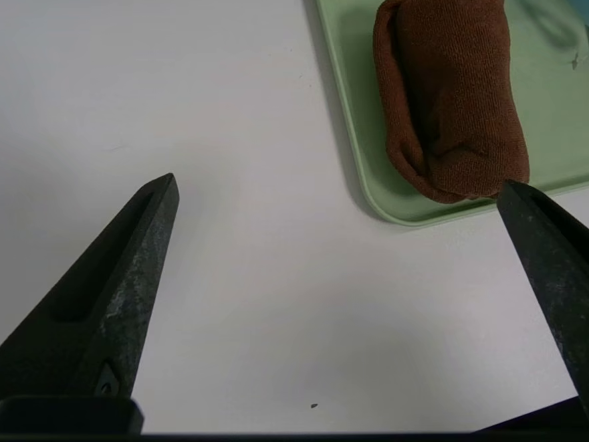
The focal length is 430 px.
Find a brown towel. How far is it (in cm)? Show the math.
Pixel: (456, 148)
Endpoints: (382, 102), (509, 83)
Apparent span = √((509 - 382)² + (102 - 83)²) = 128 px
True span ≈ 7.2 cm
Depth = focal length × true span / apparent span = 430 × 7.2 / 128 = 24.2 cm
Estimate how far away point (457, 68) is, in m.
0.237
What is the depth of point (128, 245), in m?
0.093
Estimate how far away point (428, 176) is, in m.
0.263
